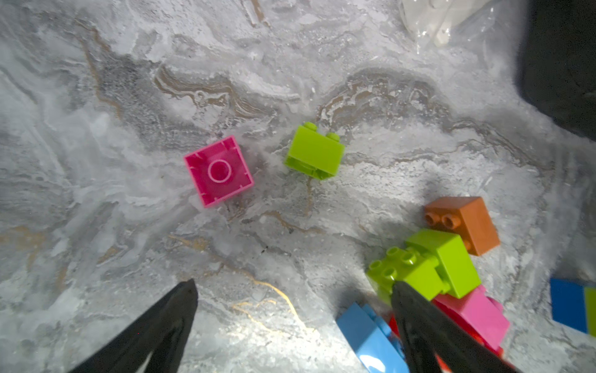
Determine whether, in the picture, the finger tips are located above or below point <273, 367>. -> Above.
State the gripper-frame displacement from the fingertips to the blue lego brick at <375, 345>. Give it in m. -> 0.046 m right, 0.045 m down, 0.003 m forward.
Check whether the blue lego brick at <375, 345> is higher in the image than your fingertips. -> No.
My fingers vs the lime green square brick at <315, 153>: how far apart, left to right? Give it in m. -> 0.013 m right.
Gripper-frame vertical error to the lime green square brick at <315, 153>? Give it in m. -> 0.043 m up.
